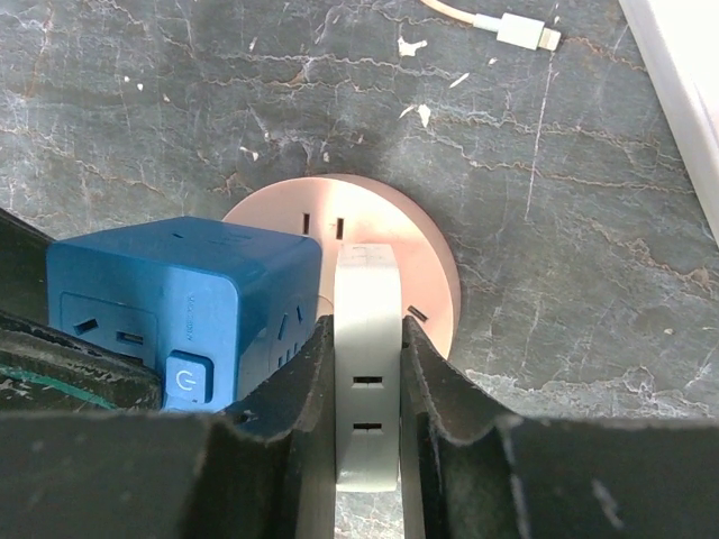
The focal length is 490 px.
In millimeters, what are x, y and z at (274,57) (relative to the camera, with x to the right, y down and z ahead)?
(-34, -85, 195)

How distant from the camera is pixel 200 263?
0.127 m

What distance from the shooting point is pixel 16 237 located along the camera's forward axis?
139 millimetres

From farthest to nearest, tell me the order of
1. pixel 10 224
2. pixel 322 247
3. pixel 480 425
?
pixel 322 247
pixel 10 224
pixel 480 425

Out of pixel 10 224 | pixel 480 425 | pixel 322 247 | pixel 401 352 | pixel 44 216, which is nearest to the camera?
pixel 480 425

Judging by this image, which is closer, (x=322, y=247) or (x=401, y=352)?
(x=401, y=352)

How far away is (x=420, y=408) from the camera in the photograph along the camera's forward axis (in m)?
0.080

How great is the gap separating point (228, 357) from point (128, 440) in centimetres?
9.2

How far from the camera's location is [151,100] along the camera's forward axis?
0.698ft

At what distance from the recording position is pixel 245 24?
195 mm

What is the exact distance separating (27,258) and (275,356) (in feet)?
0.252

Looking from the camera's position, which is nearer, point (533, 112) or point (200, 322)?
point (200, 322)

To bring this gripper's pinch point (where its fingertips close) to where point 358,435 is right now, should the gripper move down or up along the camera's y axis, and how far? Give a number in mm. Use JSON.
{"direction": "down", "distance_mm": 23}

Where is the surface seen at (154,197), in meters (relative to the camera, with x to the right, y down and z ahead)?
(-0.093, -0.033, 0.222)

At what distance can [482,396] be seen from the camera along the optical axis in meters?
0.085

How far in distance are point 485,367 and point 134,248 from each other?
138 mm

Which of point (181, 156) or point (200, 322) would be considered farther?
point (181, 156)

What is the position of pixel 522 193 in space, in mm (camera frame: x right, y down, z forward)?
(61, -28, 180)

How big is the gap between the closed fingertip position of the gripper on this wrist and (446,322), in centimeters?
3.4

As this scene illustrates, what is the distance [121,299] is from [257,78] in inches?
4.42

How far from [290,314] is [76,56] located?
16.5 centimetres

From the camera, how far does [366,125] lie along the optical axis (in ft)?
0.625

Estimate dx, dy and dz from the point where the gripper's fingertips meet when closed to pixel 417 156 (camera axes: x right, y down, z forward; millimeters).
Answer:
(19, -61, 38)

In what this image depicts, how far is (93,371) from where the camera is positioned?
0.379 ft

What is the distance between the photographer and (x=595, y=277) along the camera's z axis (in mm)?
179

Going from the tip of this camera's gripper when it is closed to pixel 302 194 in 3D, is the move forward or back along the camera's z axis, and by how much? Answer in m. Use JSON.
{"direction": "forward", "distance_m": 0.023}

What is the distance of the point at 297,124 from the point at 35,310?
0.371 feet
